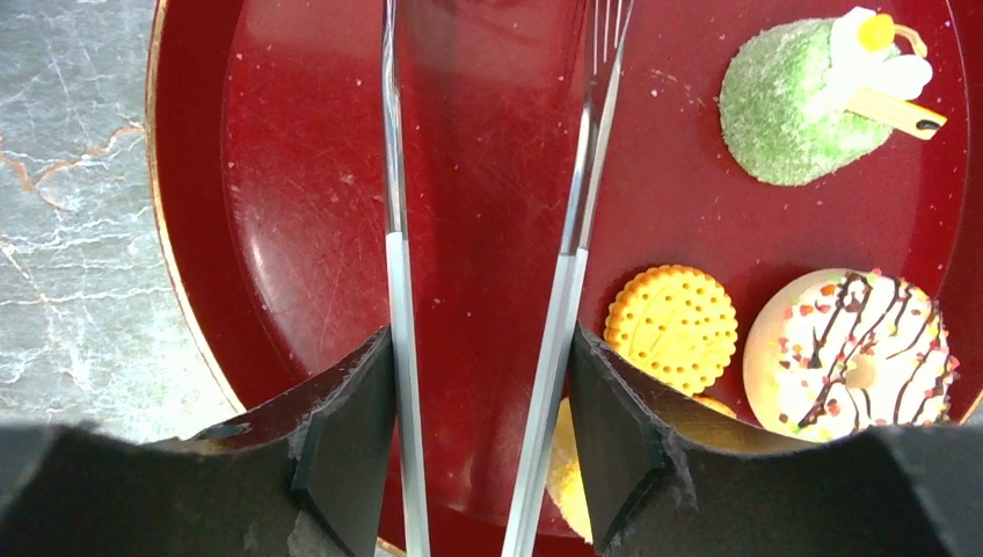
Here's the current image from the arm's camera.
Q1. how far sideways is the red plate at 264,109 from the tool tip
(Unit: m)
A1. left by 0.071 metres

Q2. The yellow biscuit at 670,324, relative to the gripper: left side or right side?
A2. right

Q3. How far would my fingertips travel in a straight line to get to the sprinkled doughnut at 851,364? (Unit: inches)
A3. about 5.0 inches

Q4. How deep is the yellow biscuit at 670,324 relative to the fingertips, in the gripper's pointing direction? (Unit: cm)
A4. about 1.7 centimetres

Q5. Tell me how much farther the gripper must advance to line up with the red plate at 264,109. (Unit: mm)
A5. about 63 millimetres

